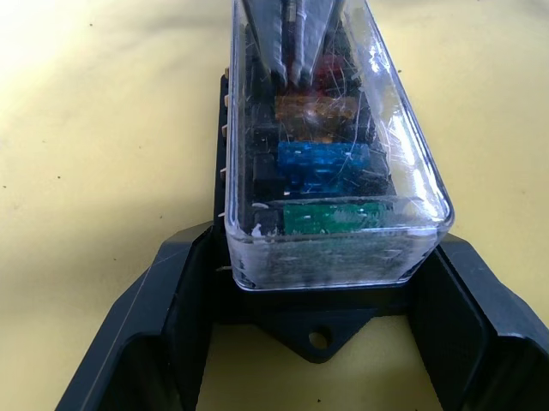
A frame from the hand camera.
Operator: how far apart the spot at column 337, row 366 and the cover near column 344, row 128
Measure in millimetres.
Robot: 59mm.
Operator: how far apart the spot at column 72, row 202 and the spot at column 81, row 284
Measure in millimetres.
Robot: 33mm.
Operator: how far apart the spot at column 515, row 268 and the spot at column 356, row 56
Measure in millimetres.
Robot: 74mm.
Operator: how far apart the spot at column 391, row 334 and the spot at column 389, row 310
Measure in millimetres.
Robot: 9mm.
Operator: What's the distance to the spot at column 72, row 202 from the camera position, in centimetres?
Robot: 11.2cm.
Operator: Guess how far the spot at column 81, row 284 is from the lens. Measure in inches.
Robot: 3.7in.
